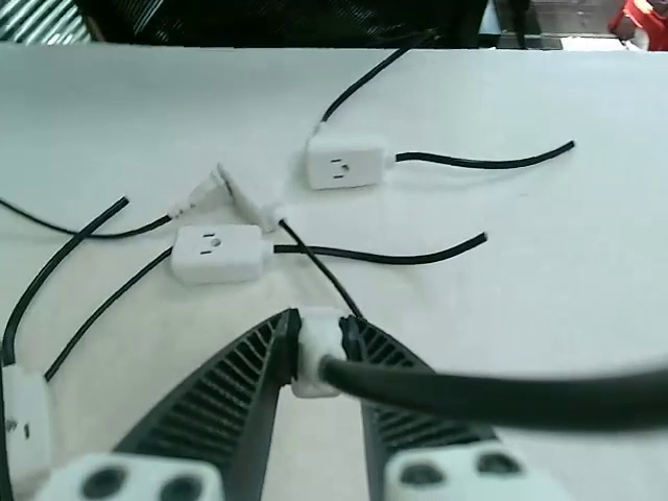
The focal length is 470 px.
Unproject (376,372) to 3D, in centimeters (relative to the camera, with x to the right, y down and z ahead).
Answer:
(0.6, 2.3, 9.0)

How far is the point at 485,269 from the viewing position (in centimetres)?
26.6

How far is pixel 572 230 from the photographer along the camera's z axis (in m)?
0.28

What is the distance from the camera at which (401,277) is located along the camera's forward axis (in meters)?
0.27

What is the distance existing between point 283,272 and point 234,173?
68 mm

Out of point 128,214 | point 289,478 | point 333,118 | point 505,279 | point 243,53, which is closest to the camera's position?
point 289,478

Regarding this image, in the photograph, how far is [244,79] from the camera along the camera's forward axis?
14.84 inches

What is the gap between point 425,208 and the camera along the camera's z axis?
0.29 m

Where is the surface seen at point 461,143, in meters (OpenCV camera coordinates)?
(0.081, -0.074, 0.324)

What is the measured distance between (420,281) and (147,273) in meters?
0.16

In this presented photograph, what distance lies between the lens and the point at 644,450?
20.9cm

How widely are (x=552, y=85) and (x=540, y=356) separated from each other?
0.22m

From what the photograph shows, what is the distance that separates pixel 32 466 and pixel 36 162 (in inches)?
8.75

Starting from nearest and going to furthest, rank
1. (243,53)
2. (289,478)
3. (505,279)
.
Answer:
(289,478) < (505,279) < (243,53)

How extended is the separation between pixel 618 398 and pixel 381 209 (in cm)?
24.6

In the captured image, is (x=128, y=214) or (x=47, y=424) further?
(x=128, y=214)

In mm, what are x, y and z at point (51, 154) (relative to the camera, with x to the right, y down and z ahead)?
(-209, -69, 338)

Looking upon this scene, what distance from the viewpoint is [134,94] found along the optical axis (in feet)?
1.23

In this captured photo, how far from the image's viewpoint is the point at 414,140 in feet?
1.07

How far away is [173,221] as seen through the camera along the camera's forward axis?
29.8 centimetres

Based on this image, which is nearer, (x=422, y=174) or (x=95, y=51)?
(x=422, y=174)

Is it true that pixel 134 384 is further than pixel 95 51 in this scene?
No

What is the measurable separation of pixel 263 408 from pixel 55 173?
303 mm
